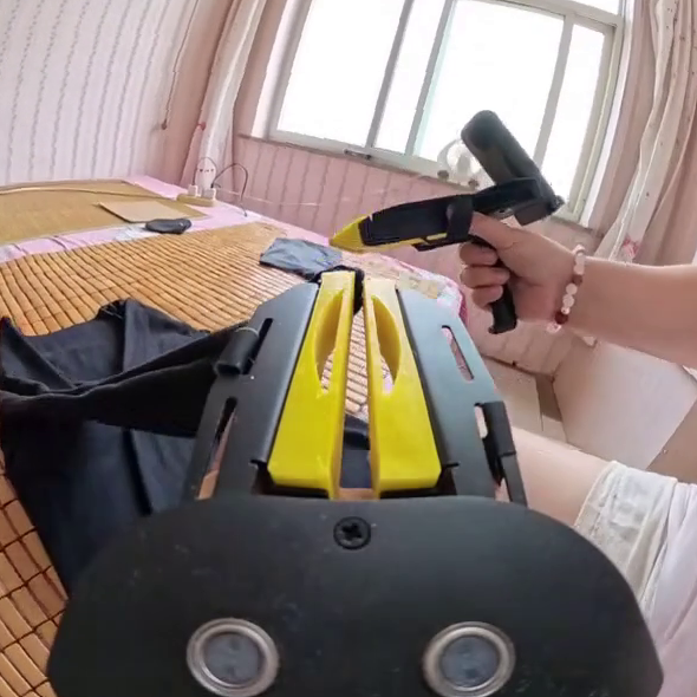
Can you tell how far the spot at column 155, row 11 is from the camera? about 94.9 centimeters
Along the viewing direction, how far away is the spot at column 303, row 193? about 168.0 centimeters
Camera distance of the spot at column 443, row 123? about 138.7 centimeters
Give an estimate of the distance between the spot at column 272, row 258 and the spot at column 443, row 123. about 125.3 centimeters
I want the depth gap: how far behind the spot at column 311, row 324 is the spot at column 272, row 258? about 75.9 centimeters
How far is it from the spot at column 303, row 193 over to the spot at column 458, row 59? about 113.8 centimeters
Quick one: depth of the spot at column 93, row 376? about 36.7 centimeters
depth of the spot at column 458, row 59 about 121.2 centimeters
